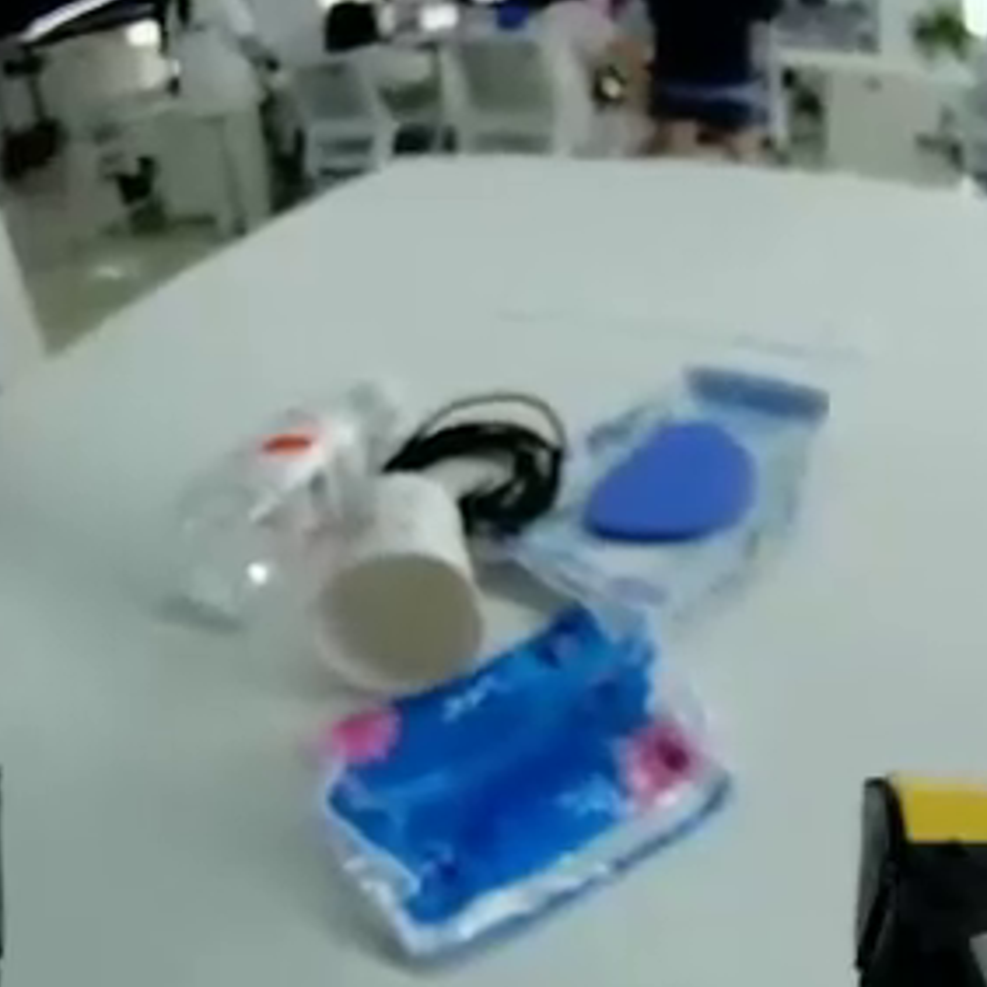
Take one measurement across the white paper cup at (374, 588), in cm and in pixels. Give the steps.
Real size ~ 6.1 cm
Edges: (316, 601), (470, 568)
Apparent size = sqrt((470 - 316)**2 + (601 - 568)**2) = 157 px
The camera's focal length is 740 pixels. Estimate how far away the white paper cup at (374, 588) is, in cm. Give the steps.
Distance = focal length * real size / apparent size = 740 * 6.1 / 157 = 28.8 cm
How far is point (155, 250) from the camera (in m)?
3.95
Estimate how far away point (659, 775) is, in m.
0.24
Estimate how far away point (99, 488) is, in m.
0.47
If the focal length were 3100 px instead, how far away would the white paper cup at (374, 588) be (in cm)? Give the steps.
Distance = focal length * real size / apparent size = 3100 * 6.1 / 157 = 120.4 cm
